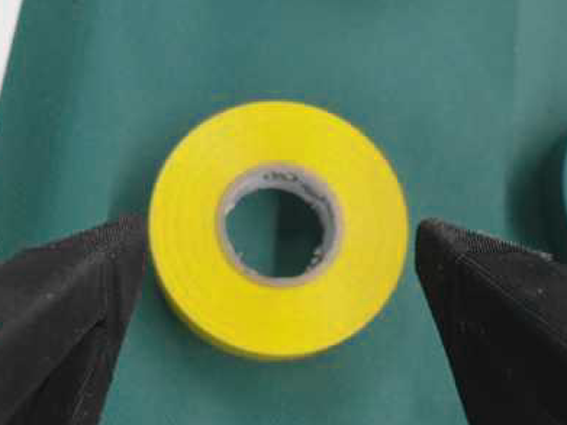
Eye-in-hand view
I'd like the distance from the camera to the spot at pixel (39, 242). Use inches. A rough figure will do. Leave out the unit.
10
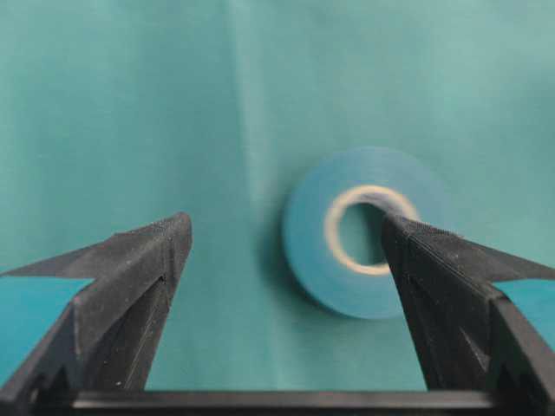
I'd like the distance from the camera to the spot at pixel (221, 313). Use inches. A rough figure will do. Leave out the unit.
9
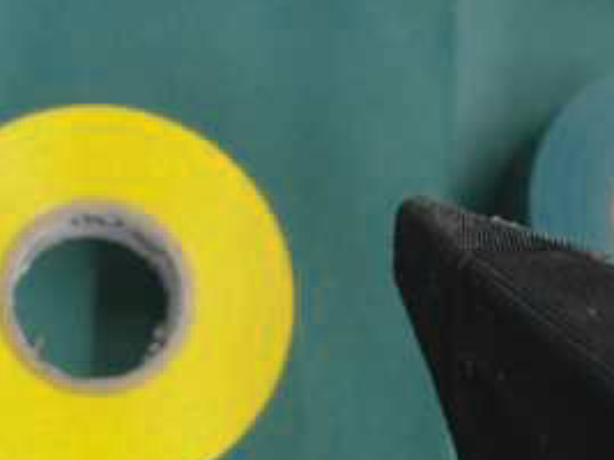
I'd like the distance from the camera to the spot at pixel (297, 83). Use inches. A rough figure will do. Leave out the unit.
12
